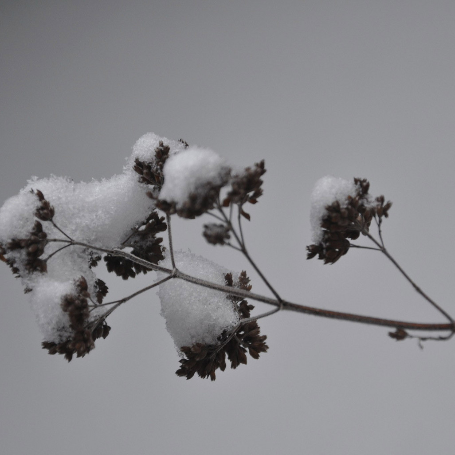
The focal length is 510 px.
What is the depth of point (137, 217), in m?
0.100
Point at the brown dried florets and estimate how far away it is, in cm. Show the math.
Pixel: (226, 340)
Opposite edges: (190, 378), (249, 281)
Apparent size = √((249 - 190)² + (378 - 281)²) = 114 px
Real size ≈ 2.1 cm
Distance = focal length · real size / apparent size = 510 · 2.1 / 114 = 9.4 cm
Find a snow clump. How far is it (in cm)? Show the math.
Pixel: (76, 221)
Opposite edges: (25, 289), (156, 135)
Apparent size = √((156 - 25)² + (289 - 135)²) = 202 px
Real size ≈ 3.8 cm
Distance = focal length · real size / apparent size = 510 · 3.8 / 202 = 9.6 cm
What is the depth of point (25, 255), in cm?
8.7
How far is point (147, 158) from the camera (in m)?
0.097
